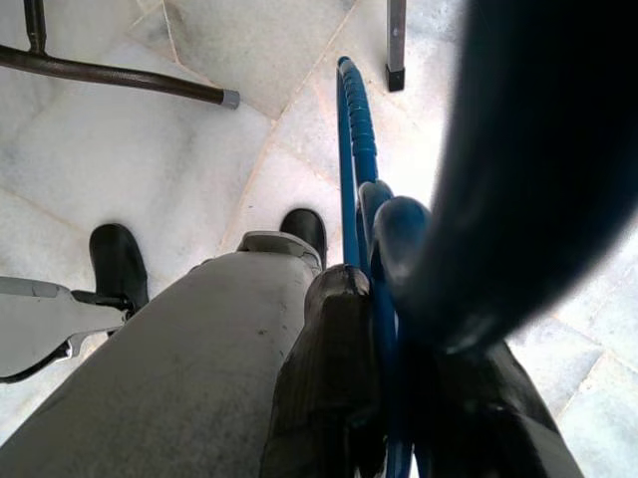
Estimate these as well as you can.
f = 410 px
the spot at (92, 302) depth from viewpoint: 46.7 cm.
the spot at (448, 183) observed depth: 6.9 cm.
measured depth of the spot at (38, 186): 61.1 cm.
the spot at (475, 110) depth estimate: 6.1 cm.
